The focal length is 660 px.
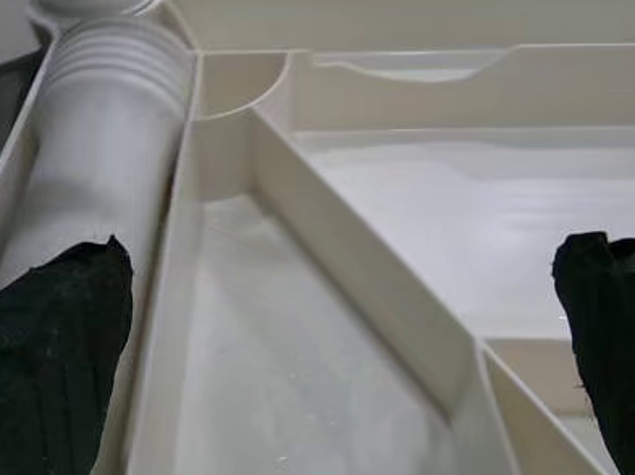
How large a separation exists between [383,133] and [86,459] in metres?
0.18

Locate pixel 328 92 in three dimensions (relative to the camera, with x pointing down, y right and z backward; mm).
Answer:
(-53, 4, -235)

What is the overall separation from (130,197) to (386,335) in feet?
0.26

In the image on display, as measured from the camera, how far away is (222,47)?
10.12 inches

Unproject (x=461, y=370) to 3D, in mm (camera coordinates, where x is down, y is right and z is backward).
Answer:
(29, 32, -148)

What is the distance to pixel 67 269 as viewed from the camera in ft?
0.29

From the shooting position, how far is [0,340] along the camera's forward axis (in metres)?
0.07

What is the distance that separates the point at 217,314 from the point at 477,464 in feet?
0.25

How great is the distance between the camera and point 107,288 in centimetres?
9.3

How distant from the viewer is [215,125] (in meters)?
0.21

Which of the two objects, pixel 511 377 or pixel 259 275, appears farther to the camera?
pixel 259 275

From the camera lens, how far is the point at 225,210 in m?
0.21

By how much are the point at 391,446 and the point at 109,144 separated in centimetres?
11.2

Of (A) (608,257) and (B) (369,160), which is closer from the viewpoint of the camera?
(A) (608,257)

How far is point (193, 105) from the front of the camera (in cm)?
21.2

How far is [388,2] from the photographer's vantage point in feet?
0.78

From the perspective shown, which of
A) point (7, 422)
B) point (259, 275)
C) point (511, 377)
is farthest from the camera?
point (259, 275)

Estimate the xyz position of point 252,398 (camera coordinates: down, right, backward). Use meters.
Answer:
(0.039, -0.016, -0.160)

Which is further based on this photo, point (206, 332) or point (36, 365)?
point (206, 332)

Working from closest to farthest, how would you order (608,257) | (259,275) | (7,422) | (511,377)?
(7,422) → (608,257) → (511,377) → (259,275)

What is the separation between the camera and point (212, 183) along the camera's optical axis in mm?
216

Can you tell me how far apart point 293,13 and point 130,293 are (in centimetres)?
17.0

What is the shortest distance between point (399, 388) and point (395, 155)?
9.4cm
